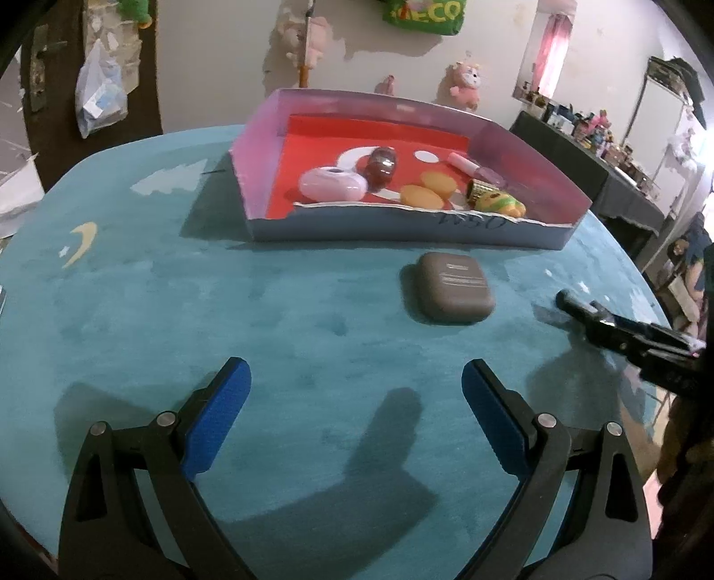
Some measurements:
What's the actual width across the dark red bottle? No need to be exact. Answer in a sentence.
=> I'd put it at 1 in.
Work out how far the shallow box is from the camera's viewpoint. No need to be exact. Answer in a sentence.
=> It's 7 in away.
